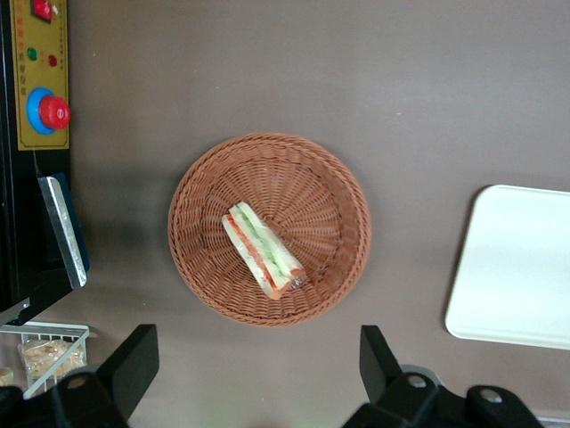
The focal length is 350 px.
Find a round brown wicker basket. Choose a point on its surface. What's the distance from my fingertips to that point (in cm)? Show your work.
Where the fingertips would meet: at (261, 329), depth ≈ 16.3 cm
Round brown wicker basket: at (296, 185), depth ≈ 51.8 cm
Forward = object depth - fingertip depth = 51.8 - 16.3 = 35.5 cm
Right of the fingertips ≈ 2.5 cm
Down from the fingertips ≈ -10.3 cm
Straight-line distance = √(forward² + right² + down²) = √(35.5² + 2.5² + (-10.3)²) = 37.0 cm
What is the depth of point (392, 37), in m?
0.479
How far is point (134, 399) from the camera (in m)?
0.126
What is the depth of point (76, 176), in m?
0.538
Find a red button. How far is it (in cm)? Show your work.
Position in the image: (54, 109)
Edge pixels: (54, 96), (54, 127)
Size in pixels = 127 - 96 = 31 px
Physical size ≈ 3.9 cm
Distance from the camera = focal length · physical size / size in pixels = 350 · 3.9 / 31 = 44.0 cm
